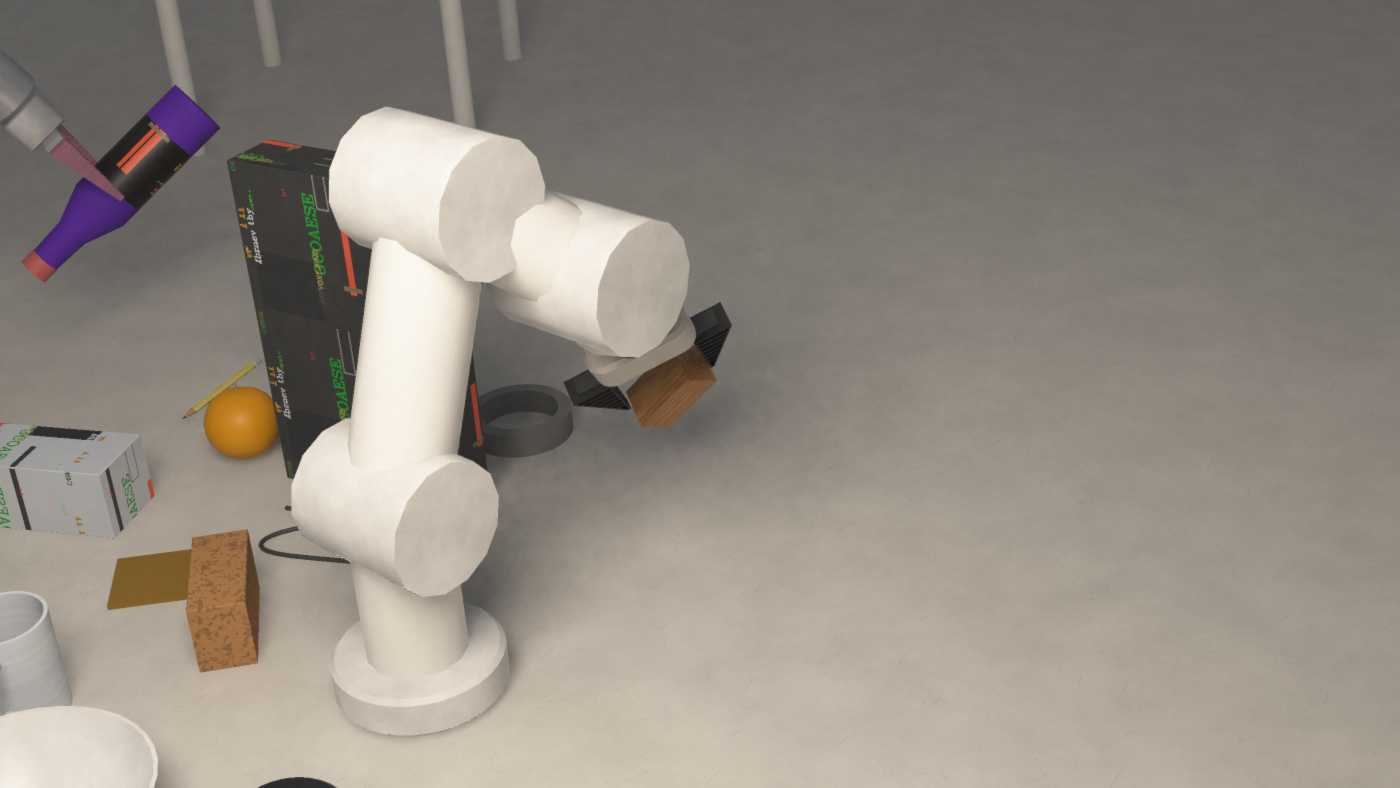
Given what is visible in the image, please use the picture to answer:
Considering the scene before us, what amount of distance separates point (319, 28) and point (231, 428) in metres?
1.44

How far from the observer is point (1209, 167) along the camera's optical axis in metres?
2.20

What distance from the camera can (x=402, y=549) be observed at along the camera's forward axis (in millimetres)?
1229

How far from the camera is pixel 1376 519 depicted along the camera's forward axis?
150.2 centimetres

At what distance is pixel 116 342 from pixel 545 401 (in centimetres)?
52.7

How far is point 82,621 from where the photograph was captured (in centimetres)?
146.7

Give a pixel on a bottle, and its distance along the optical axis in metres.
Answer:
(130,175), 1.733 metres

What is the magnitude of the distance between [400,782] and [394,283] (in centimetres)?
36.0

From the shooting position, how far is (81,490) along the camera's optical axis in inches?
61.30

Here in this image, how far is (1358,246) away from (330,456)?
124.6 cm

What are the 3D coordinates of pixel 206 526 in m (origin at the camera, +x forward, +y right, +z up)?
(1.587, -0.443, -0.119)

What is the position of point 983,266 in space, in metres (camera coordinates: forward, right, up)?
(1.983, 0.318, 0.143)

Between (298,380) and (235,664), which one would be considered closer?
(235,664)

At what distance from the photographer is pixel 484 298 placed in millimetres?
1976

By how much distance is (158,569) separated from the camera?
1521 mm

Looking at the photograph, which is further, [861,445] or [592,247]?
[861,445]

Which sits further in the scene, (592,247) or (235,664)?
(235,664)

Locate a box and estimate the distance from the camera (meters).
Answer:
(223,601), 1.377 meters

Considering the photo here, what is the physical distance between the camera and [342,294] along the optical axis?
1505 millimetres
